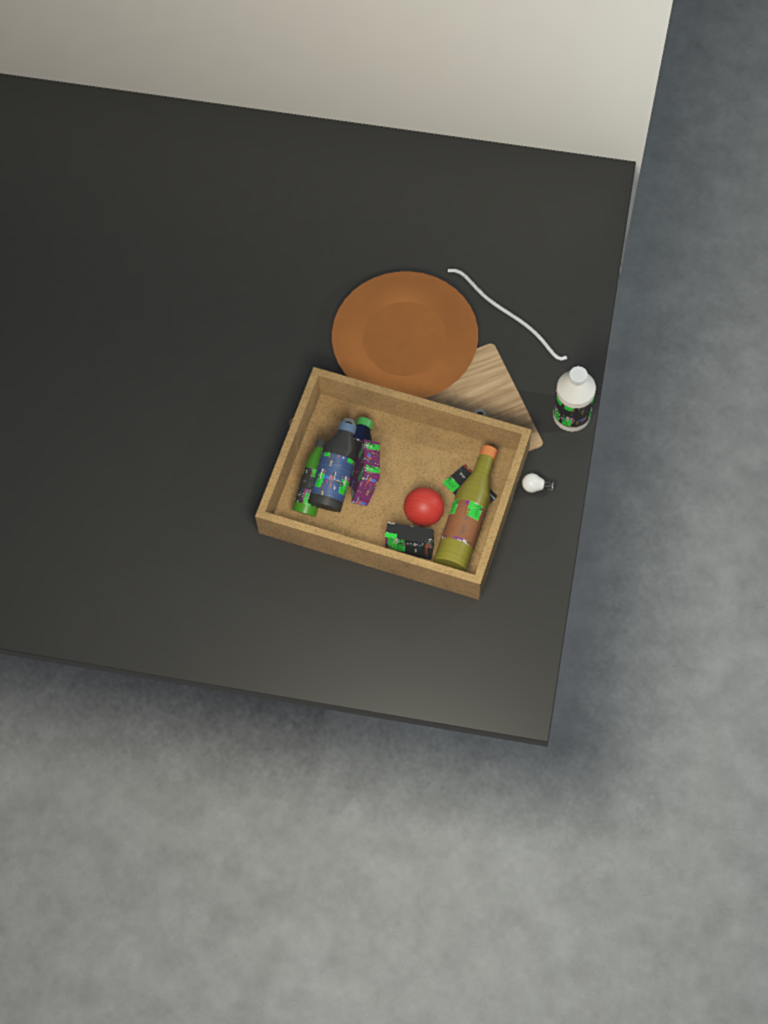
From the image, the width of the plate is estimated at 26cm.
By my estimate, the bottle at 467,515 is 301cm from the camera.
From the lens, the plate is about 322cm away.
The bottle at 467,515 measures 6cm across.
The camera's distance to the box at 366,472 comes out to 296cm.
